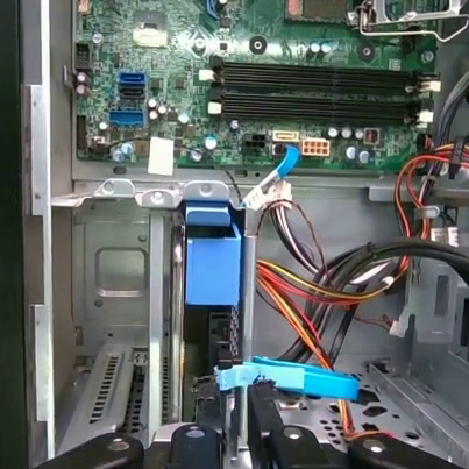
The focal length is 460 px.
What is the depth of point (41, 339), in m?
0.166
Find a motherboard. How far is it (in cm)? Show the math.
Position in the image: (227, 54)
Edges: (76, 55), (434, 59)
Span in pixels = √((434 − 76)² + (59 − 55)²) = 358 px
Physical span ≈ 24.3 cm
Distance = focal length × physical span ÷ span in pixels = 460 × 24.3 ÷ 358 = 31.2 cm
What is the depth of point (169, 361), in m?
0.188
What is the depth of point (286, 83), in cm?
30.7
